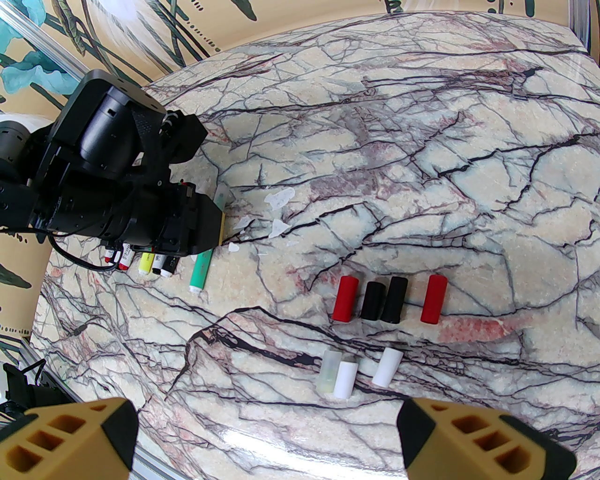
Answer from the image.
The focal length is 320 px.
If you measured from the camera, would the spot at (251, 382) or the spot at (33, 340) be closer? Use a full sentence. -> Depth-wise, of the spot at (251, 382) and the spot at (33, 340), the nearer is the spot at (251, 382).
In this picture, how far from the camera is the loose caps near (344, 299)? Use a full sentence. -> The range from the camera to the loose caps near (344, 299) is 255 mm.
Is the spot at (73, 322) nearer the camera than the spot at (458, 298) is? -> No.
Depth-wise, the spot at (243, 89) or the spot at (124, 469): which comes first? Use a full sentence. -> In the depth comparison of the spot at (243, 89) and the spot at (124, 469), the closer one is the spot at (124, 469).
